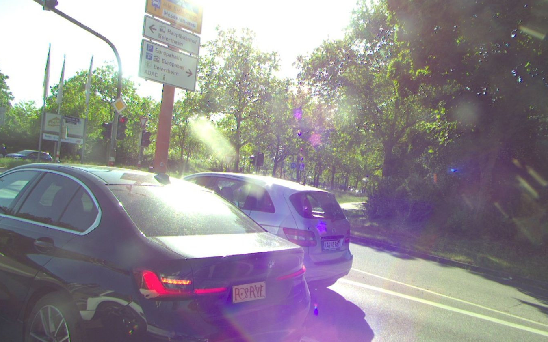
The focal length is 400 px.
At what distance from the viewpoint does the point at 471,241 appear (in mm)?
12759

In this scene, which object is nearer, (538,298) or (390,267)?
(538,298)

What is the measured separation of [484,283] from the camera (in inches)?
335

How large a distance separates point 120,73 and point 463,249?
1506 inches

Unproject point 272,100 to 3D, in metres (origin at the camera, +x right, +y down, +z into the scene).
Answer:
(-0.02, -5.77, 34.65)

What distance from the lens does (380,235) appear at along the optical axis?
551 inches

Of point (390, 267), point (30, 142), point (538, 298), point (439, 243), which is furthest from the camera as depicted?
point (30, 142)

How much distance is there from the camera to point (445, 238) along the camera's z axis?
1337 centimetres

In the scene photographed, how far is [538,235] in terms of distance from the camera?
37.7 feet

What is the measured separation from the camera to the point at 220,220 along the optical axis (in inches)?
124

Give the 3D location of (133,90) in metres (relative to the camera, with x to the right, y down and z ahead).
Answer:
(-13.64, -7.52, 40.63)

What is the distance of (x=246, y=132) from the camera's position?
3750 cm

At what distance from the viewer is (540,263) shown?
1073 cm

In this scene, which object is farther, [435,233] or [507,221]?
[435,233]

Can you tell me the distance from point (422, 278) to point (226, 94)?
34.5 meters

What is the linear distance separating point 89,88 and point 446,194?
32.2 metres

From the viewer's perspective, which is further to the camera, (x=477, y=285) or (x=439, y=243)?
(x=439, y=243)

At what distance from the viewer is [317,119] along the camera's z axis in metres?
32.0

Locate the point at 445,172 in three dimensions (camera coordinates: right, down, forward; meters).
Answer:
(7.71, 0.04, 17.54)

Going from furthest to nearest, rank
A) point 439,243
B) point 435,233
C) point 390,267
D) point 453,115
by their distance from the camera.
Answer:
point 435,233 → point 439,243 → point 453,115 → point 390,267

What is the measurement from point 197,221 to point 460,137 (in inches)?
466

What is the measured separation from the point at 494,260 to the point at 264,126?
2398 centimetres

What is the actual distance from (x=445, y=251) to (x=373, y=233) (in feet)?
9.70
